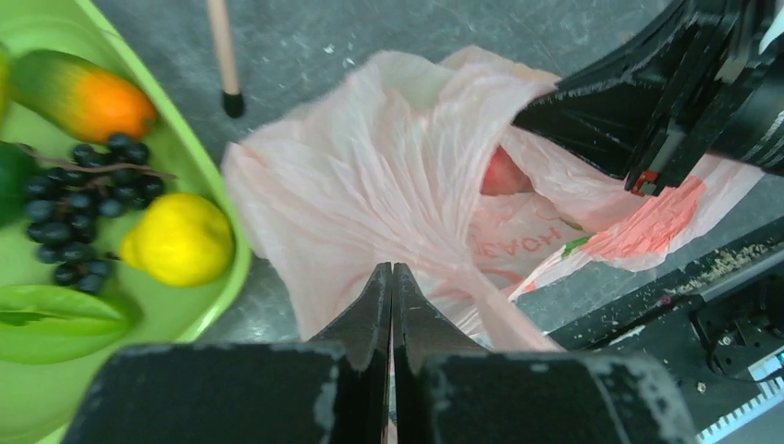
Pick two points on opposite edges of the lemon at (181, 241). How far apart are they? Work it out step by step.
Real size ≈ 7.1 cm
Opposite edges: (160, 281), (205, 198)
Size in pixels = √((205 − 160)² + (281 − 198)²) = 94 px
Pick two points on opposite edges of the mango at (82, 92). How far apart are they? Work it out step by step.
Real size ≈ 6.0 cm
Opposite edges: (64, 132), (96, 64)
Size in pixels = √((96 − 64)² + (132 − 64)²) = 75 px
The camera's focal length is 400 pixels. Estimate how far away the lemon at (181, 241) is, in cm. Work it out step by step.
Depth = focal length × real size ÷ size in pixels = 400 × 7.1 ÷ 94 = 30.2 cm
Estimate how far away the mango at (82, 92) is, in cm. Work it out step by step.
Depth = focal length × real size ÷ size in pixels = 400 × 6.0 ÷ 75 = 32.0 cm
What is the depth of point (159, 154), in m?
0.355
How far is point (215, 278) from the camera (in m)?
0.318
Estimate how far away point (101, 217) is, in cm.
33.9
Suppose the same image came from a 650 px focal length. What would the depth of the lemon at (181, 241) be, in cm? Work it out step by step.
Depth = focal length × real size ÷ size in pixels = 650 × 7.1 ÷ 94 = 49.1 cm
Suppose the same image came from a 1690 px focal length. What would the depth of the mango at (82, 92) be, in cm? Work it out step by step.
Depth = focal length × real size ÷ size in pixels = 1690 × 6.0 ÷ 75 = 135.2 cm
